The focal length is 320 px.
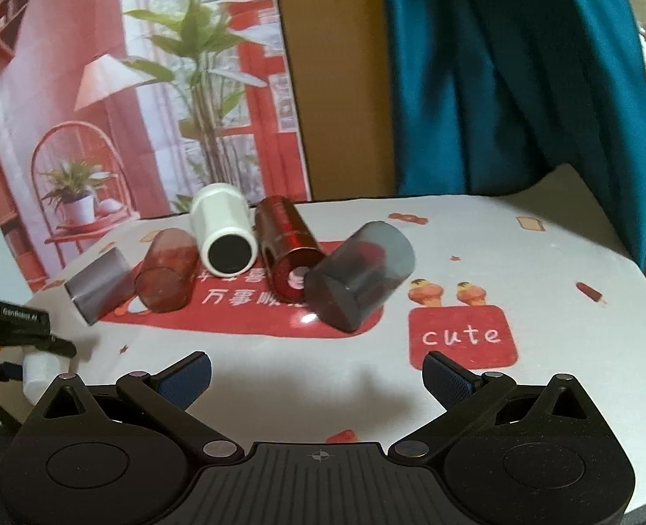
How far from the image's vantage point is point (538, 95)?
0.33 metres

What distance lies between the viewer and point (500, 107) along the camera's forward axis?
0.40 meters

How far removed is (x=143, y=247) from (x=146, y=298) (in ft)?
0.78

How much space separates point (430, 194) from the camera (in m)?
0.56

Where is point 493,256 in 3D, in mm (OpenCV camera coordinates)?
(208, -9, 359)

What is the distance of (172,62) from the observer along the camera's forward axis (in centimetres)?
62.5

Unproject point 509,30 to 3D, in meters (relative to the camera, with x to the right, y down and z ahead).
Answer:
(0.241, -0.306, 0.289)

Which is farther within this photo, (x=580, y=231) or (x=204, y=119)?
(x=204, y=119)

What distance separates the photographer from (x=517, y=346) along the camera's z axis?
23.9 cm

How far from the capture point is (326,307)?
290 millimetres

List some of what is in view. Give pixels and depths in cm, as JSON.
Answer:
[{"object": "white cartoon-print cloth", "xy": [528, 277], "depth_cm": 31.4}, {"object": "printed backdrop", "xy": [136, 103], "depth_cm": 67.0}, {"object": "teal curtain", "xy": [520, 81], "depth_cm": 33.8}]

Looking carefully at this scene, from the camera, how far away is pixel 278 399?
9.31 inches

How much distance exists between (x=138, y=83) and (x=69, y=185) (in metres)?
0.41

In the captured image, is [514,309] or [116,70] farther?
[116,70]

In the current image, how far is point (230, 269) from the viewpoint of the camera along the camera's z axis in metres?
0.39

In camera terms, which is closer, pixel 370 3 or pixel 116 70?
pixel 370 3

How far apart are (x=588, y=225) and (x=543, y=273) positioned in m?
0.17

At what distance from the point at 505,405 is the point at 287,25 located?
0.78 metres
